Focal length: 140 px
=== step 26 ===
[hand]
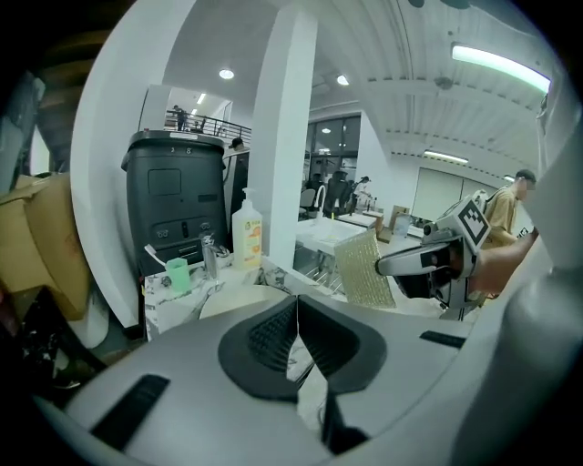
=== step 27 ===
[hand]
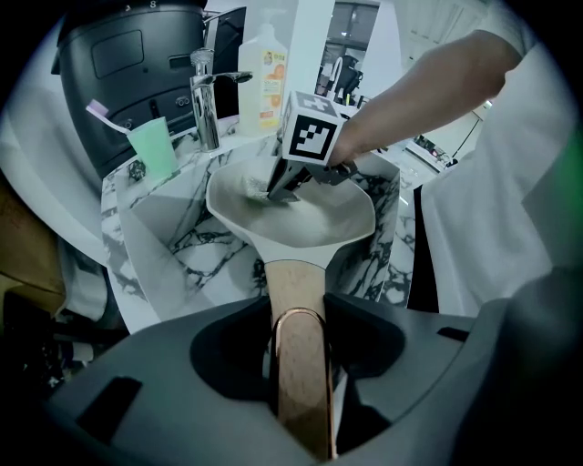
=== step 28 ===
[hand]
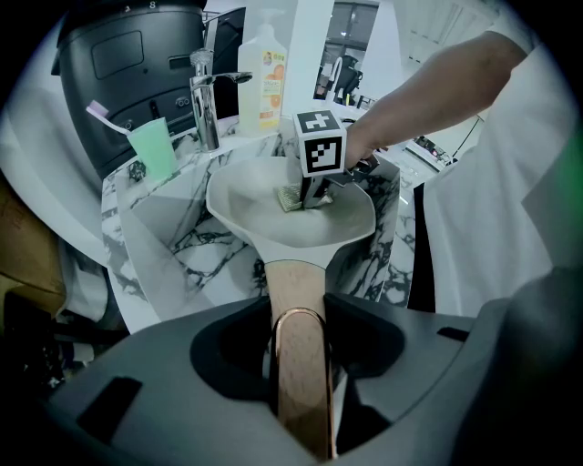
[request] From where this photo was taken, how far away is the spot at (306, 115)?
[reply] 0.17 metres
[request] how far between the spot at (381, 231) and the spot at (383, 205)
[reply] 0.09 metres
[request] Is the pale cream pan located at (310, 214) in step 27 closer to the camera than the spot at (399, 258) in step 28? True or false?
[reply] false
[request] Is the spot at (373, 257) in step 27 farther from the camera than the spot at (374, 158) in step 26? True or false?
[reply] false
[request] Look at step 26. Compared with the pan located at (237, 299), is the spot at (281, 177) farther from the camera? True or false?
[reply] true
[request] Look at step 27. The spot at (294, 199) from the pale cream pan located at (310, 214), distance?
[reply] 0.05 metres
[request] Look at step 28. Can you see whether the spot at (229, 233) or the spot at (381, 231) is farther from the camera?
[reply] the spot at (229, 233)
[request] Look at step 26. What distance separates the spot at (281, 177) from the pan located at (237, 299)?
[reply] 0.56 metres
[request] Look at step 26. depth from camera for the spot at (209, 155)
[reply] 0.64 metres
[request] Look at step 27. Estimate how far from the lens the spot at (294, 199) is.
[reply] 0.32 metres
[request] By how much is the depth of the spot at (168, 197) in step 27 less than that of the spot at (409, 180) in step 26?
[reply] 3.70 metres
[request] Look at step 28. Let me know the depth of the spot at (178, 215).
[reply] 0.23 metres
